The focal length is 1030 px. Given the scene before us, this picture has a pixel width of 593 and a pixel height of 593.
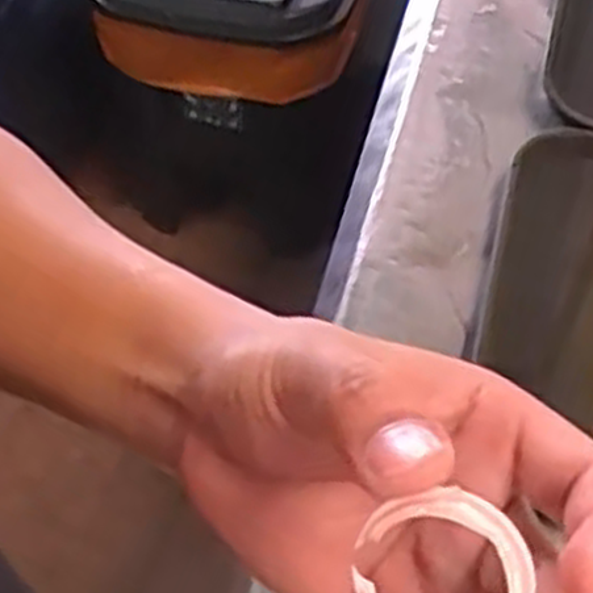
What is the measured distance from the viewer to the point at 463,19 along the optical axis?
946mm

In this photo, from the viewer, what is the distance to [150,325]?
33.6 cm

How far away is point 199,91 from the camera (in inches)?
54.07

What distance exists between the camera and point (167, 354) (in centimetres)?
32.4

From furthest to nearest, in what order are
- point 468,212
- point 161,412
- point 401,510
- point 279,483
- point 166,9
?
point 166,9
point 468,212
point 161,412
point 279,483
point 401,510

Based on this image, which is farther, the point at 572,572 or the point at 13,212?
the point at 13,212

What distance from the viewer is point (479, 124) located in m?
0.864

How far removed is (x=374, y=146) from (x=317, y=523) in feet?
2.023

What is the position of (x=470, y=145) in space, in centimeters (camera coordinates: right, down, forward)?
(14.4, -12.5, 85.4)

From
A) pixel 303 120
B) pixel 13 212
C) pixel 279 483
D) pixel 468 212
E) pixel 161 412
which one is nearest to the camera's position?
pixel 279 483

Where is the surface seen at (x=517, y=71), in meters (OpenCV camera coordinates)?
(0.193, -0.196, 0.897)

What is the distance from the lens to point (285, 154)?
4.743ft

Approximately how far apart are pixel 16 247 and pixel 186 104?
1104 millimetres

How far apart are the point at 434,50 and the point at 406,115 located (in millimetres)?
74

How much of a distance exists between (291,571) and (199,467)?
39mm

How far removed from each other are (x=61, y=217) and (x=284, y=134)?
3.514 feet

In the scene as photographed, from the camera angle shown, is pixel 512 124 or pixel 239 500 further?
pixel 512 124

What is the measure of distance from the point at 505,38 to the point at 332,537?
72.6 cm

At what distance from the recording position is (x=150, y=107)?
1.474 m

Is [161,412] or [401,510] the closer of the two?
[401,510]

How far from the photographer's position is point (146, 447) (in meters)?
0.336

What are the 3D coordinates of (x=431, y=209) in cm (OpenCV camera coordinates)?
(10.4, -6.7, 79.6)

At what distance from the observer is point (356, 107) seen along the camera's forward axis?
4.625ft
